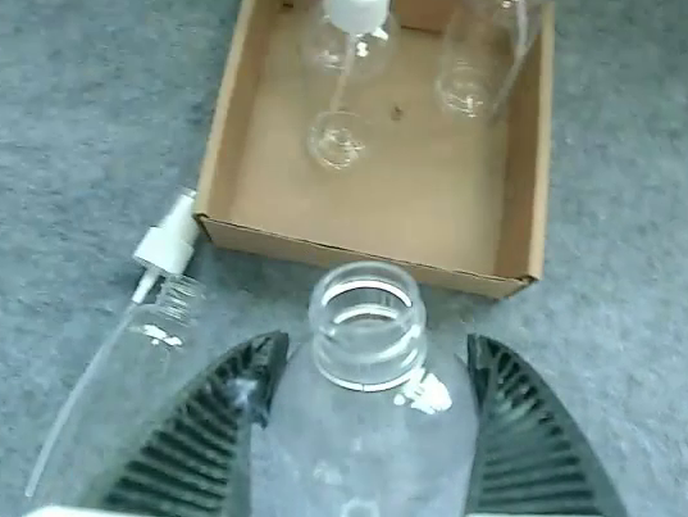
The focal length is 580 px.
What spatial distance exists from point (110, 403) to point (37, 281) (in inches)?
2.73

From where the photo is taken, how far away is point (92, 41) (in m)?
0.319

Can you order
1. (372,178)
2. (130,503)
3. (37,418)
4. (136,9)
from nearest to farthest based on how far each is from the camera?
(130,503)
(37,418)
(372,178)
(136,9)

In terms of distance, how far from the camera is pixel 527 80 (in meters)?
0.296

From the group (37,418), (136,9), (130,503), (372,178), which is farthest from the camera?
(136,9)

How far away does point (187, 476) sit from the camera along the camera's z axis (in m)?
0.087

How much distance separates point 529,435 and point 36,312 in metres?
0.254

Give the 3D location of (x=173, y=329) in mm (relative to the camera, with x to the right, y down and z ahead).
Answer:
(-81, 33, 278)

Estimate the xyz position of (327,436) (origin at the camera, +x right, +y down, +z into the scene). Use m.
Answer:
(-0.003, 0.034, 0.112)

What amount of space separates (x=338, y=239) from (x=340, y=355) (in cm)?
18.7

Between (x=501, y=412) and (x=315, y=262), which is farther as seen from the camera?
(x=315, y=262)

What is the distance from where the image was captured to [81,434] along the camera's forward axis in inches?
10.38

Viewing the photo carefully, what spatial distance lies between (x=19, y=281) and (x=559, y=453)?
0.270 m

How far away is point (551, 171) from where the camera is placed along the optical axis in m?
0.309

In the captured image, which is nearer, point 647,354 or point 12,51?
point 647,354

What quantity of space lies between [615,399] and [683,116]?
0.553ft

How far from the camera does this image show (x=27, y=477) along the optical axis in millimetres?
258

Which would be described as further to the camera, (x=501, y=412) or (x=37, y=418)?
(x=37, y=418)

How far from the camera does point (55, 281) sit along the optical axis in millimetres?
282

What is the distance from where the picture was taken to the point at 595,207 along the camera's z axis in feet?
1.001

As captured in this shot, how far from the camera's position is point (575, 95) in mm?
323

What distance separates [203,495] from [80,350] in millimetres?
215

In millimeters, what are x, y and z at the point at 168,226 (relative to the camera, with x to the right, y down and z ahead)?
(-82, -15, 272)
